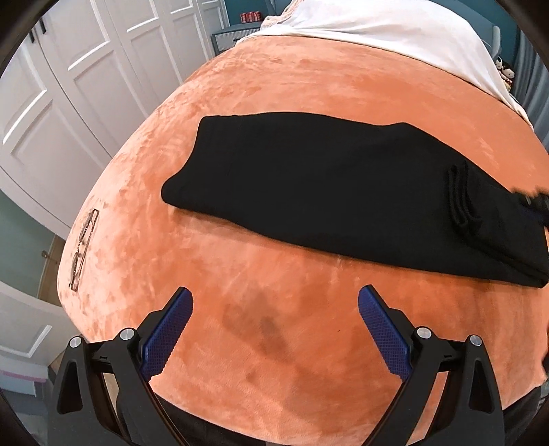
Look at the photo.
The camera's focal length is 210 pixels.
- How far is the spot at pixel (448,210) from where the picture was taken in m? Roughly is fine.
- 0.20 metres
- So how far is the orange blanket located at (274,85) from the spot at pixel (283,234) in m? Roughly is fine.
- 0.36 metres
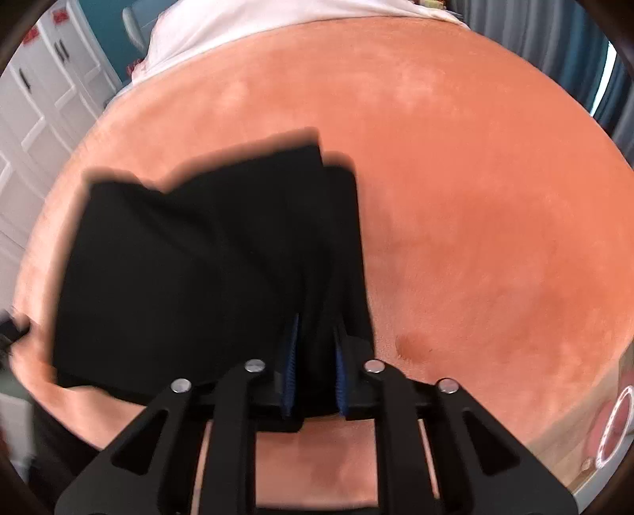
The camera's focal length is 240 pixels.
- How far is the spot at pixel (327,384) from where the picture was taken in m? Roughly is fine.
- 0.11 metres
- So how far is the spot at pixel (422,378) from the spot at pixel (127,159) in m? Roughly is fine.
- 0.51 metres
